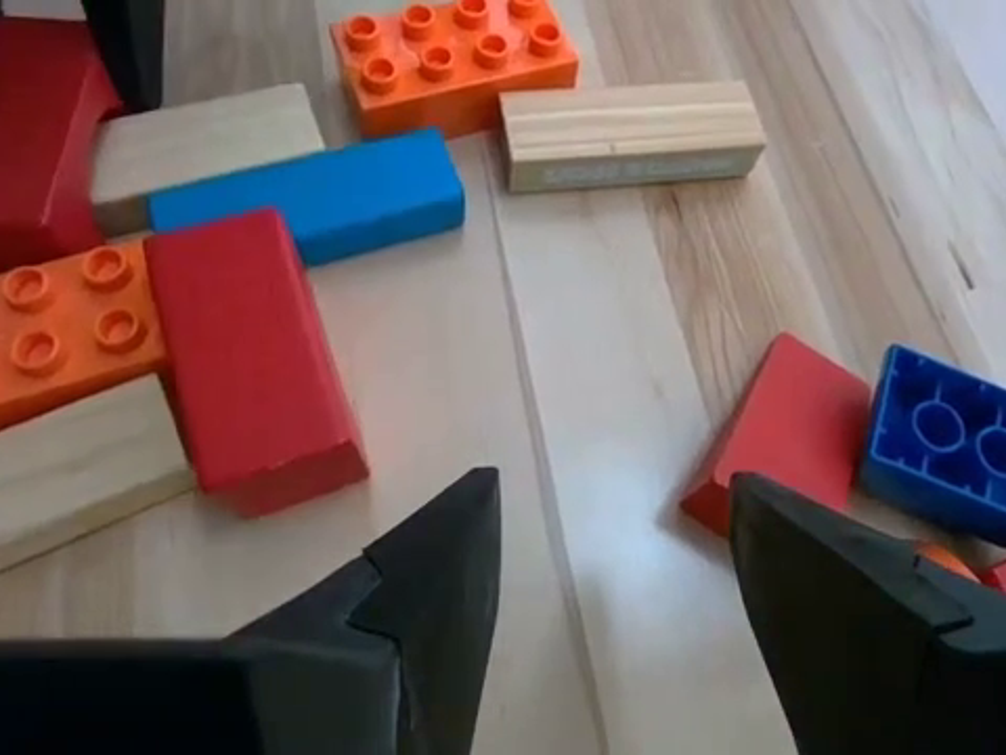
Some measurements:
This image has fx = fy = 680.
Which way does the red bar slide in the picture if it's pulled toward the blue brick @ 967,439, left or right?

right

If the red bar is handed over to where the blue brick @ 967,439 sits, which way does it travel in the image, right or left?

right

